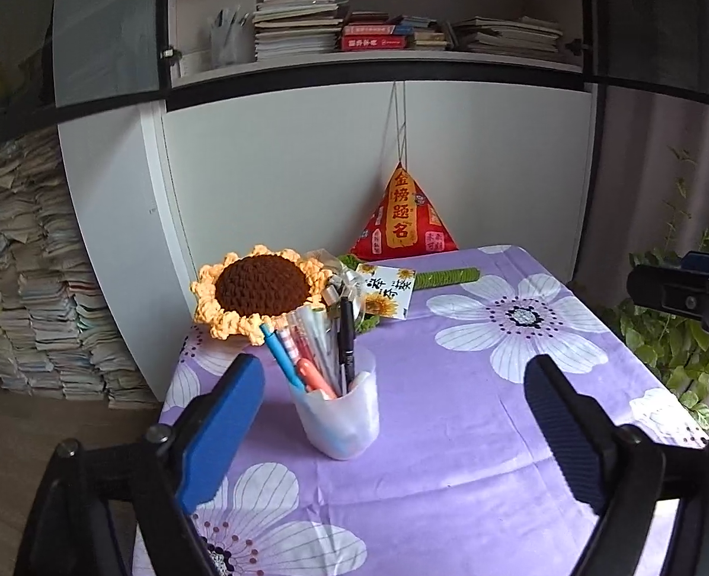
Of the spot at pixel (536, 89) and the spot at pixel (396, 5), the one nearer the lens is the spot at pixel (536, 89).
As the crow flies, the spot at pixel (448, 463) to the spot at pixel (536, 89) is 32.0 inches.
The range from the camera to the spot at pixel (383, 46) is 24.9 inches.
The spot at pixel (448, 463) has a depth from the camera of 11.8 inches.
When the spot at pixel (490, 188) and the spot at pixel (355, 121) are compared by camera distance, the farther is the spot at pixel (490, 188).
